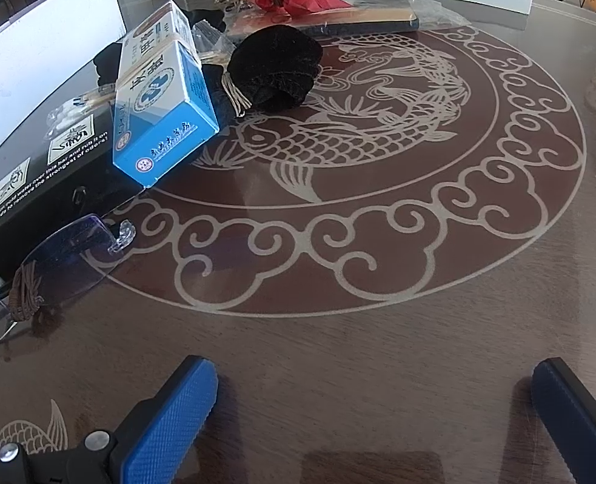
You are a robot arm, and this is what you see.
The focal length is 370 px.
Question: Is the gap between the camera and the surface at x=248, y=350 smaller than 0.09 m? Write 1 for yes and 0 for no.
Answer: 0

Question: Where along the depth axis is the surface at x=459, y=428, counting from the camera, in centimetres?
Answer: Around 9.7 cm.

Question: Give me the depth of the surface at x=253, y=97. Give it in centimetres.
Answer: That's 19.6 cm.

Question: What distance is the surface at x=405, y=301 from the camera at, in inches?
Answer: Around 5.0 in.

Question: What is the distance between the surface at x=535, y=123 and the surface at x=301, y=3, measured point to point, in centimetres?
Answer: Around 19.4 cm.

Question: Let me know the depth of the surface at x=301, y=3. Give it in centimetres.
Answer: 24.8 cm, roughly.

